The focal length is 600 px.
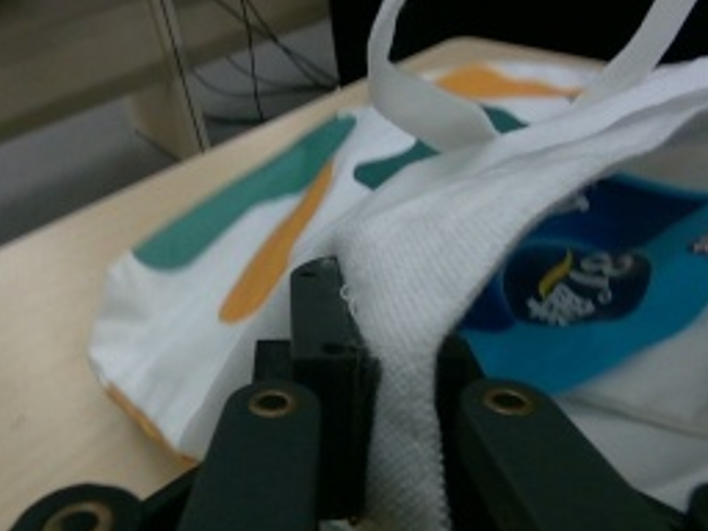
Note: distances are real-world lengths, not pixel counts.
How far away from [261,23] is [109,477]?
1.773m

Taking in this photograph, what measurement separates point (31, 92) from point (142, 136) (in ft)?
2.416

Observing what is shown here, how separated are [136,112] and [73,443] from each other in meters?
2.088

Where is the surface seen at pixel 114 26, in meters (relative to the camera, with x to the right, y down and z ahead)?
(-0.654, -0.654, 1.583)

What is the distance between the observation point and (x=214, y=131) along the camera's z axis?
2.132 meters

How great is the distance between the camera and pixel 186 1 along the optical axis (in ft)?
5.468

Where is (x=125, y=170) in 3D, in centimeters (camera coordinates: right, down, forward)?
(-80.3, -33.6, 204.9)

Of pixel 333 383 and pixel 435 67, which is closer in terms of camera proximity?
pixel 333 383

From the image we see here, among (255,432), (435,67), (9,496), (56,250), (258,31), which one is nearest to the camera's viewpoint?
(255,432)

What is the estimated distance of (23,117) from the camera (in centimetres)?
154.3

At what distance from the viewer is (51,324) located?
1.277ft

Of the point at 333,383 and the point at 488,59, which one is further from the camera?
the point at 488,59

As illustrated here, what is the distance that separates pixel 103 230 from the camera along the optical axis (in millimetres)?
478

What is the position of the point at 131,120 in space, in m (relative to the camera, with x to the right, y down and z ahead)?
(-0.880, -0.574, 2.302)

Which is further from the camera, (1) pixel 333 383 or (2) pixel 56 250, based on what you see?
(2) pixel 56 250

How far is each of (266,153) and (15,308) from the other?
260 millimetres

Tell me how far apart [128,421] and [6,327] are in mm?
139

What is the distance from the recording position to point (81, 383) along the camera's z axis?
0.345m

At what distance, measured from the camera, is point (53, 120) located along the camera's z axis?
160.0 cm

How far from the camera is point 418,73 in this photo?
2.240ft

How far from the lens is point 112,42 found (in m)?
1.600

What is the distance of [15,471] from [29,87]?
59.54 inches

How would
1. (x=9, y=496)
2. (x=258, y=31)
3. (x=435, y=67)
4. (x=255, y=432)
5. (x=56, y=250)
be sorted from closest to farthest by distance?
(x=255, y=432) < (x=9, y=496) < (x=56, y=250) < (x=435, y=67) < (x=258, y=31)
